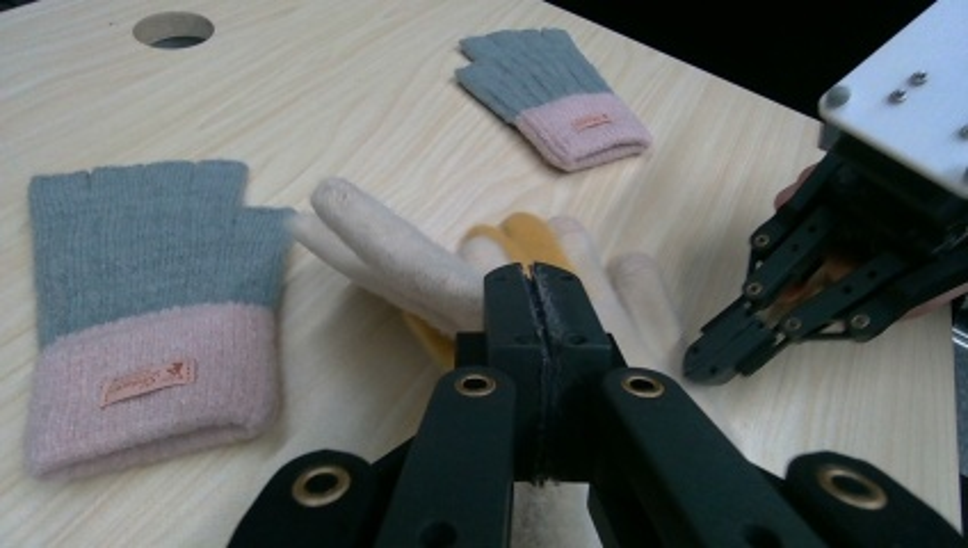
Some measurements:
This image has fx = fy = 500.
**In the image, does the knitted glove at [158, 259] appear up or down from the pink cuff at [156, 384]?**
Up.

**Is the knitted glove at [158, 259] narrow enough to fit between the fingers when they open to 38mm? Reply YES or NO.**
NO.

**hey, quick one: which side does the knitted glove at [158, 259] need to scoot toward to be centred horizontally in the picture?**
Right.

